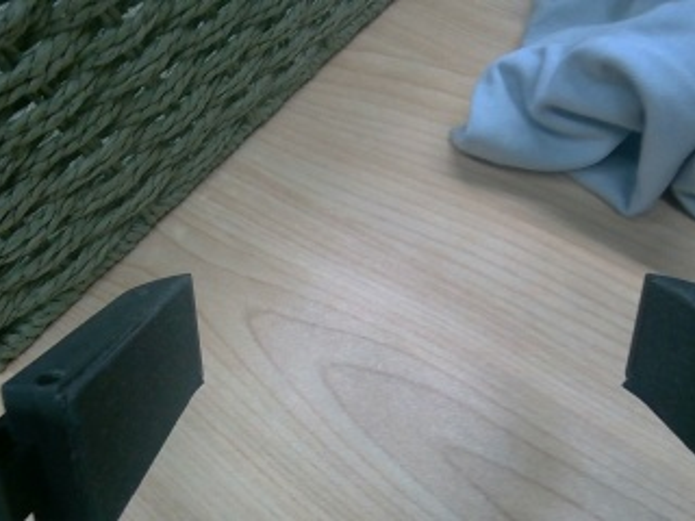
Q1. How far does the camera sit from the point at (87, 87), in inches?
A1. I'd say 4.6in.

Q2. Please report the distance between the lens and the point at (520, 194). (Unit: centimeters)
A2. I'd say 15.9cm.

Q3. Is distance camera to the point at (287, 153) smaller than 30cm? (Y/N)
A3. Y

